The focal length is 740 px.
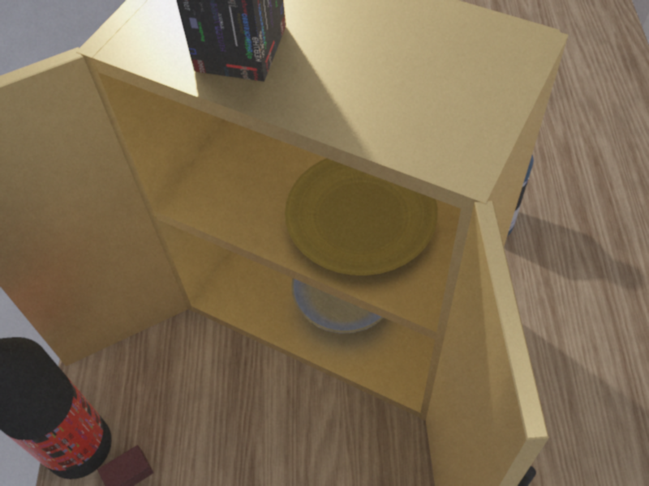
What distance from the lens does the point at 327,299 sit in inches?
41.00

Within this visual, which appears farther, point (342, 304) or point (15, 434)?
point (342, 304)

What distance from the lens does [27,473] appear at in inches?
68.87

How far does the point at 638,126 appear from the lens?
122.1 centimetres

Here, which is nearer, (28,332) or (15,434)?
(15,434)

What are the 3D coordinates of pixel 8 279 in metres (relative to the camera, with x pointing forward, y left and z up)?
(0.832, 0.357, -0.042)

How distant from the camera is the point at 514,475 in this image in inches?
20.51

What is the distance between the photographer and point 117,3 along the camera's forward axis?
267.8cm

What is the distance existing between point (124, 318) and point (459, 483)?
0.510 metres

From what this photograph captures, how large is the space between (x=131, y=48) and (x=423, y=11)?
0.267 m

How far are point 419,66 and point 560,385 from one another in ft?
1.773

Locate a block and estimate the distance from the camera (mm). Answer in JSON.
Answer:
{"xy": [126, 469], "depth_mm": 914}

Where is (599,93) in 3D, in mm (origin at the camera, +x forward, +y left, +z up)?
(1265, -473, 257)

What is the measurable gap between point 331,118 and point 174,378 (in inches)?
21.20

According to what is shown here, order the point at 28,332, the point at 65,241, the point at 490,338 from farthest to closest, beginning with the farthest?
the point at 28,332, the point at 65,241, the point at 490,338

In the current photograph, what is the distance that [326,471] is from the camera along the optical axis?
930 mm

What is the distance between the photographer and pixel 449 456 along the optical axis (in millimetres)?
778

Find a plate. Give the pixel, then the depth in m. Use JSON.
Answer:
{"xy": [357, 219], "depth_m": 0.829}

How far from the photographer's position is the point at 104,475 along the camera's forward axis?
0.911 m
